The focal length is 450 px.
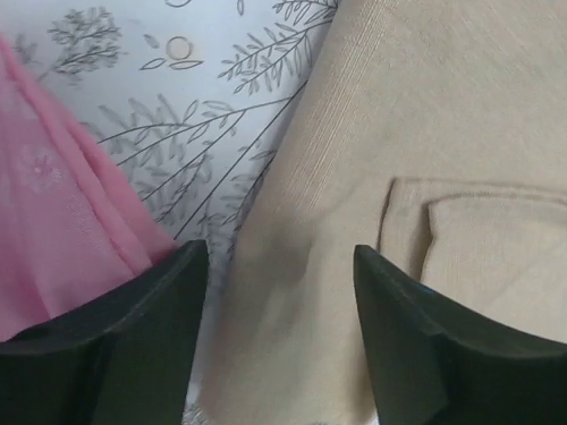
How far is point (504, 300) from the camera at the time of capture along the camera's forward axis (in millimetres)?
244

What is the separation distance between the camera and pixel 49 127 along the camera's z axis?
11.4cm

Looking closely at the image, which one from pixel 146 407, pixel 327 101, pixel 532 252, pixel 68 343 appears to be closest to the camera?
pixel 68 343

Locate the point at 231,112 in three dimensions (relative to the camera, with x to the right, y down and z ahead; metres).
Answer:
(-0.018, -0.034, 0.150)

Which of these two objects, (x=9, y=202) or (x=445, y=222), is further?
(x=445, y=222)

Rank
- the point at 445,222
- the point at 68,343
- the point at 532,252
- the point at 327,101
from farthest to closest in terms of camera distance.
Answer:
the point at 532,252, the point at 445,222, the point at 327,101, the point at 68,343

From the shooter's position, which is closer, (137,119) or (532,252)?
(137,119)

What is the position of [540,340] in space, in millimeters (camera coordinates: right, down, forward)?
(43, 21, 74)

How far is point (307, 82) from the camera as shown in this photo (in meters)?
0.159

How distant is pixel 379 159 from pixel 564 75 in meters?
0.114

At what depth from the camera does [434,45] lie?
174 millimetres

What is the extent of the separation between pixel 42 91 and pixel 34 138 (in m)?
0.013

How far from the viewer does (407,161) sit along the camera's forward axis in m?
0.185

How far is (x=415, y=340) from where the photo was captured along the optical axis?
0.081 m

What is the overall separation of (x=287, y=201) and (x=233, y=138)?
30mm

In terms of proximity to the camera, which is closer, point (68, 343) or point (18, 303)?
point (68, 343)

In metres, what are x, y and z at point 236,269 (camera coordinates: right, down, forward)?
(-0.017, 0.021, 0.165)

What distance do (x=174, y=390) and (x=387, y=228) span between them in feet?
0.373

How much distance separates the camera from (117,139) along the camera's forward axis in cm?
13.7

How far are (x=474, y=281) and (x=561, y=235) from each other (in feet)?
0.217

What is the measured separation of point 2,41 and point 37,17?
18 mm

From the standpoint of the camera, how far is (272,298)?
17.1 centimetres

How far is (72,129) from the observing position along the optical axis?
0.118 metres
